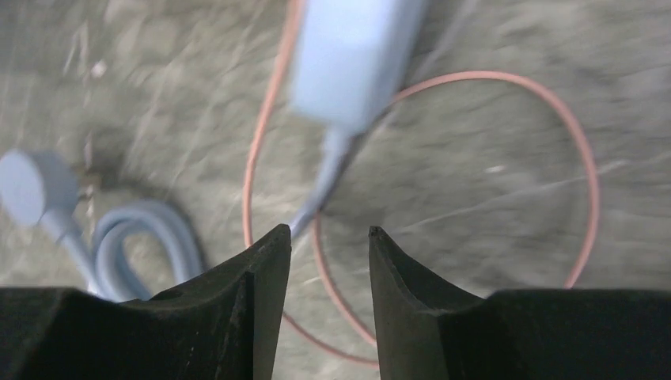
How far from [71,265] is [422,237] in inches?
8.85

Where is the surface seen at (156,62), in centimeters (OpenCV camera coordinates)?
(-9.2, -6.3, 16.9)

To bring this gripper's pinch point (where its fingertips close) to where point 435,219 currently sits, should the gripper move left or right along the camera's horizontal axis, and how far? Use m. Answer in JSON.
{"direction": "right", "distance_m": 0.048}

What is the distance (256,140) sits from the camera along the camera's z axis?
167mm

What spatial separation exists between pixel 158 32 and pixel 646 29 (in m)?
0.202

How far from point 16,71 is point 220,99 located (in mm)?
129

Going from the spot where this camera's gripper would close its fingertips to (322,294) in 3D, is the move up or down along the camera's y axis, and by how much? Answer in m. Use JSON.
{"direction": "down", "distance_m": 0.037}

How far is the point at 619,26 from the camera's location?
12.1cm

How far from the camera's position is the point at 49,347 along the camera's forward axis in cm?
3.1

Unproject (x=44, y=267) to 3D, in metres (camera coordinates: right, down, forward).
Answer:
(-0.201, 0.054, 0.229)

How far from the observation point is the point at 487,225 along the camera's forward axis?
0.494ft

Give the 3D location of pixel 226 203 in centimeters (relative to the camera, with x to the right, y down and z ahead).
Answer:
(-6.1, 0.8, 18.1)

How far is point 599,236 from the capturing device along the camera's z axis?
0.461 ft

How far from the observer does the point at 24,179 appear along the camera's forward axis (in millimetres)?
160

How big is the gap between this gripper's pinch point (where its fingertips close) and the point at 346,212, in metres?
0.019

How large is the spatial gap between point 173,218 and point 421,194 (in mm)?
131

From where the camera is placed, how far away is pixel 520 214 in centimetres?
14.6

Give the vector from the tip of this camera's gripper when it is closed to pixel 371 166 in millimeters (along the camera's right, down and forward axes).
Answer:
(19, -29, 7)

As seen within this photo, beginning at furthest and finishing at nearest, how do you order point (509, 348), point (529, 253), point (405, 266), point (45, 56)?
point (45, 56)
point (529, 253)
point (405, 266)
point (509, 348)

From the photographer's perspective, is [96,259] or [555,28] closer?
[555,28]

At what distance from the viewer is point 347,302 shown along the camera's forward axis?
0.178 m

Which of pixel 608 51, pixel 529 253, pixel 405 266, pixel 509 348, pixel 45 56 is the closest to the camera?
pixel 509 348

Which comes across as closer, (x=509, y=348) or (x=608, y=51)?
(x=509, y=348)

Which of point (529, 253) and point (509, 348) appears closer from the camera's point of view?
point (509, 348)

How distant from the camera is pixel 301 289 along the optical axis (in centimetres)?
18.3

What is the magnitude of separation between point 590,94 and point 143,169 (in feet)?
0.700

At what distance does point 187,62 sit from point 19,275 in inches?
8.15
